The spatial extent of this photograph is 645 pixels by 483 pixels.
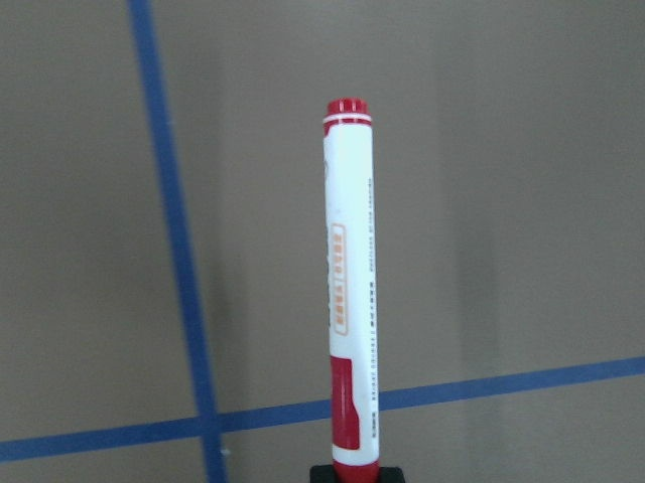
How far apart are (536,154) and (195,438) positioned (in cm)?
24.8

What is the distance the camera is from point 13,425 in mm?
242

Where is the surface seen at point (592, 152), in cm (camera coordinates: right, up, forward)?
(15.8, 5.4, 27.4)

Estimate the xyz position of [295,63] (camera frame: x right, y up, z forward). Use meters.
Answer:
(-0.014, 0.097, 0.253)

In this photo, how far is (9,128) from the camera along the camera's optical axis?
237 mm

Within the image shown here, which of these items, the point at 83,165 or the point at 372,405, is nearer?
the point at 372,405

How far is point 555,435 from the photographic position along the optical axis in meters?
0.27

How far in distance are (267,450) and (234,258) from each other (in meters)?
0.11

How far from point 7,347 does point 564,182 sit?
318 millimetres

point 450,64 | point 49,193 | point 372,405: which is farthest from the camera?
point 450,64

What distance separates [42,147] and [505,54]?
0.26m

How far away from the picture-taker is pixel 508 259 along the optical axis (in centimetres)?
26.8

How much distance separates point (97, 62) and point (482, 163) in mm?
213

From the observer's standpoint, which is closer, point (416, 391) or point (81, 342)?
point (81, 342)

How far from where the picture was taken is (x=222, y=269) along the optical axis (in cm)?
25.1

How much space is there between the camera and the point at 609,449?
0.915ft

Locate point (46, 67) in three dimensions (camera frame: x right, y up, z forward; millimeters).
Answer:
(-141, 90, 238)

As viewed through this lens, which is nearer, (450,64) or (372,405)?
(372,405)

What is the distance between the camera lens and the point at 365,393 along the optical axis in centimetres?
13.5

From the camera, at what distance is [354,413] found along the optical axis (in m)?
0.14

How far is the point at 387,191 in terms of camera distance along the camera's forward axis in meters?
0.26

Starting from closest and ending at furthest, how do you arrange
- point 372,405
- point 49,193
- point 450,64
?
1. point 372,405
2. point 49,193
3. point 450,64

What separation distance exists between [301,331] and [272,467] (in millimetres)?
76
